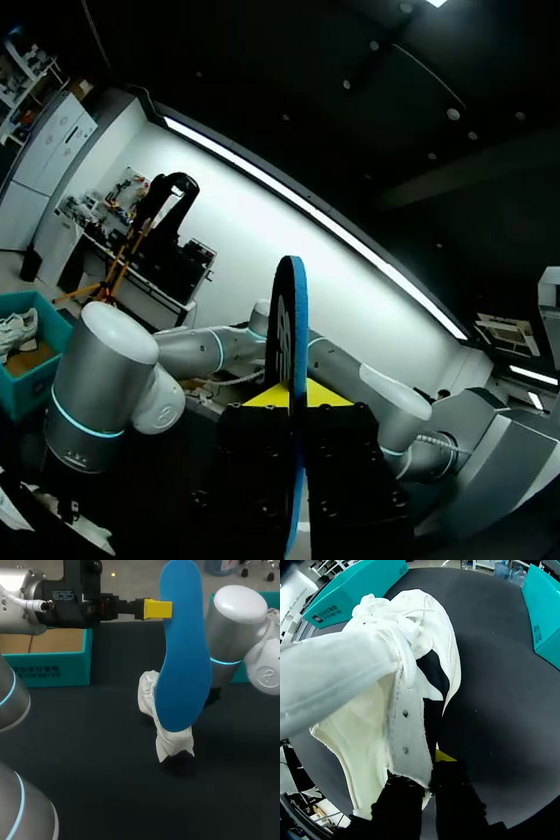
Estimate how far from the lens the surface at <135, 133> is. I need it in metres. Round it. Number only. 2.8
Tell me the distance from the viewpoint to the surface at <489, 313>. I need it in metres. Round it. Number only. 2.6
quick q: the surface at <94, 243> farther from cam than the surface at <311, 323>? Yes or no? no
